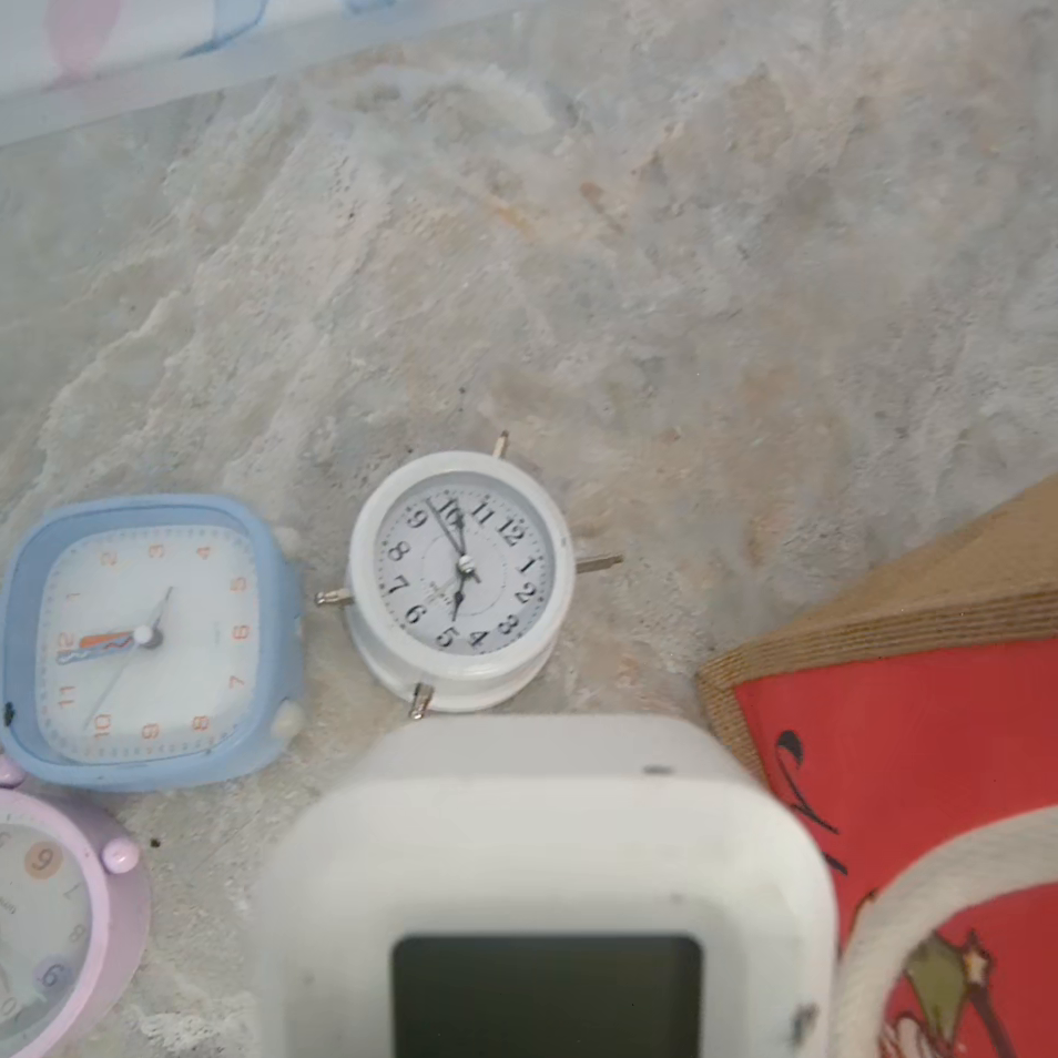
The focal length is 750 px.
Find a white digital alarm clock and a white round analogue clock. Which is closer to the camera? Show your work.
White digital alarm clock: at (539, 867), depth: about 6.5 cm
White round analogue clock: at (464, 579), depth: about 27.0 cm
Depths: 6.5 < 27.0
Answer: white digital alarm clock
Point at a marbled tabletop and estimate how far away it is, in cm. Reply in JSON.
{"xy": [669, 304], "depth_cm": 35.7}
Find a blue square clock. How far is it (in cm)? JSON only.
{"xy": [146, 644], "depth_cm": 24.9}
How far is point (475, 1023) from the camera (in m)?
0.066
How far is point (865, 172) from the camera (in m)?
0.397
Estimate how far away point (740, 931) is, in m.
0.065
